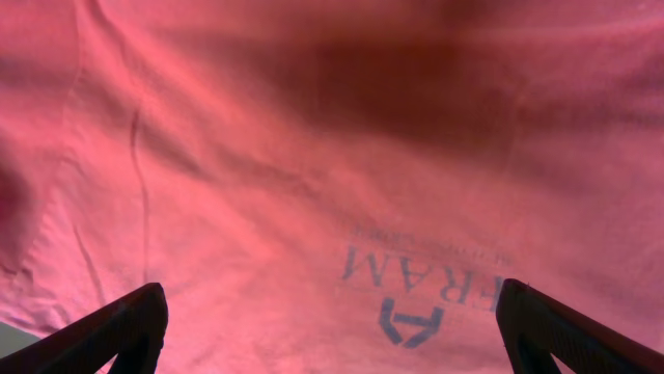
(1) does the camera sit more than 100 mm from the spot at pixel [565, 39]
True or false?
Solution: true
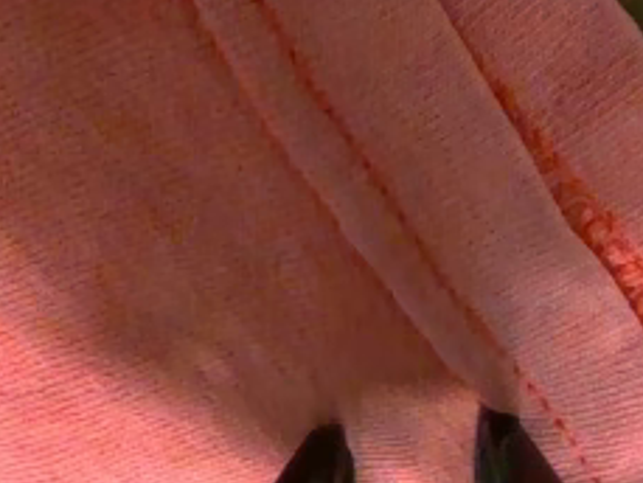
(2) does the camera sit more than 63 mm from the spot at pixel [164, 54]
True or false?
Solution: true
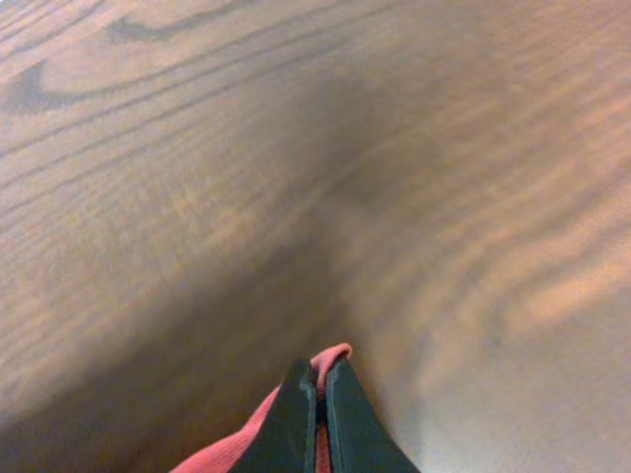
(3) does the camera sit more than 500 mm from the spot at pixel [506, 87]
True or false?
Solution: false
